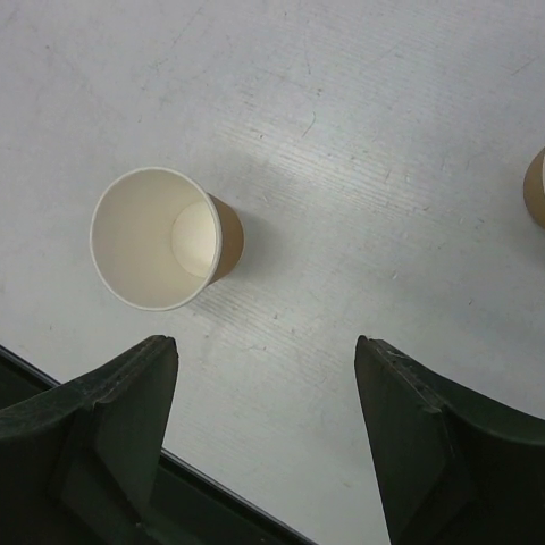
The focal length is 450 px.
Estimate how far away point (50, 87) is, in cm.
38.8
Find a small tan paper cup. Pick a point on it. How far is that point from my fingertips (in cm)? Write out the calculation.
Where the fingertips would meet: pixel (257, 327), depth: about 14.9 cm
Small tan paper cup: pixel (167, 239), depth: about 36.1 cm
Ahead = object depth - fingertip depth = 36.1 - 14.9 = 21.2 cm
Right of the fingertips: about -7.7 cm
Down from the fingertips: about -4.4 cm
Total distance = sqrt(ahead^2 + right^2 + down^2) = sqrt(21.2^2 + (-7.7)^2 + (-4.4)^2) = 23.0 cm
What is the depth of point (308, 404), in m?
0.342
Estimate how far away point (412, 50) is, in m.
0.309
